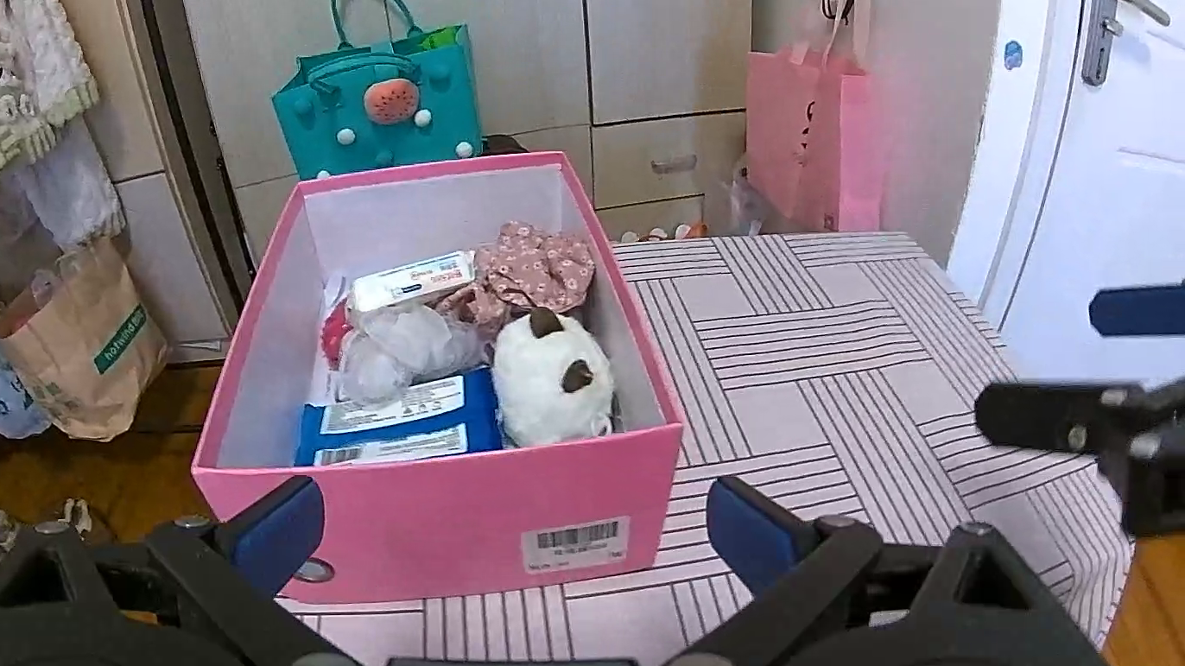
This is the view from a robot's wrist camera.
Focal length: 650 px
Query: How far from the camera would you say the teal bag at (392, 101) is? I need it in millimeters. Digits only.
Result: 890
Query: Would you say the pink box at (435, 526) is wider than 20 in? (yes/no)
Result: no
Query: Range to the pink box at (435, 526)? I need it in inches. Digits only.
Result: 10.5
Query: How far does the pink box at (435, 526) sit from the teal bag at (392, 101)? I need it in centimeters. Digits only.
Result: 76.5
